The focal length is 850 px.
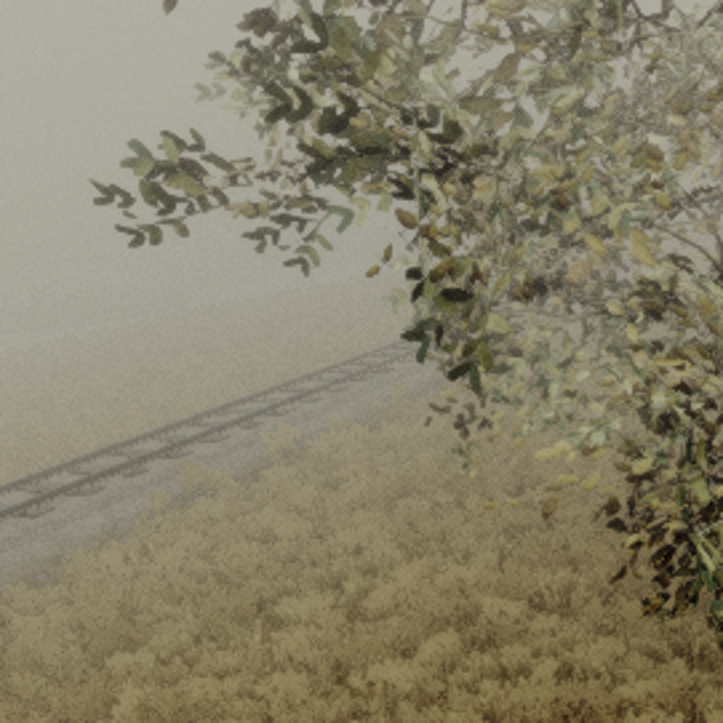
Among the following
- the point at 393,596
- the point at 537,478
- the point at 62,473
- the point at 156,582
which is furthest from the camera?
the point at 62,473

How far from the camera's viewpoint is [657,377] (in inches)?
285

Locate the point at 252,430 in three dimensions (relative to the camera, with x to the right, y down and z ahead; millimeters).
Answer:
(-2290, 1689, 19846)

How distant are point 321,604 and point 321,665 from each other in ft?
4.37

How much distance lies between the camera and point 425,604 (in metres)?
10.7

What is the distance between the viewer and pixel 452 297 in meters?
5.66

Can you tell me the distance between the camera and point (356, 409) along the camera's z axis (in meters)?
21.3

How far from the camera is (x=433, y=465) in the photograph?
15457 millimetres

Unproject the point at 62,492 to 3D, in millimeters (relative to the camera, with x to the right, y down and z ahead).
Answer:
(-5310, 2559, 16856)

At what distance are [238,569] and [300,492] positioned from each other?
3027mm

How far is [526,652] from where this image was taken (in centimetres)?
880

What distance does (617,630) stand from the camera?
28.8 ft

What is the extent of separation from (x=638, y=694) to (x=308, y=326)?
33.0m

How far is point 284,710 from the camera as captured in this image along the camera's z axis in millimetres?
8724

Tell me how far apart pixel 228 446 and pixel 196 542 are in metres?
4.91

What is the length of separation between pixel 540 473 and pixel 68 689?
794 cm

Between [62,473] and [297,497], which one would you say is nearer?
[297,497]

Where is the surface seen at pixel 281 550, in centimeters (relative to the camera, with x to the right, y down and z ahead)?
(-114, 289, 1292)

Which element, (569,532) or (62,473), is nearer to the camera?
(569,532)

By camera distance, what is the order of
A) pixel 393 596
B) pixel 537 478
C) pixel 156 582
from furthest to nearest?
pixel 537 478 > pixel 156 582 > pixel 393 596

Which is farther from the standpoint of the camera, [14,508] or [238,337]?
[238,337]

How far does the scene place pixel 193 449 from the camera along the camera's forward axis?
62.2ft

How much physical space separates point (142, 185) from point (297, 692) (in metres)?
5.01
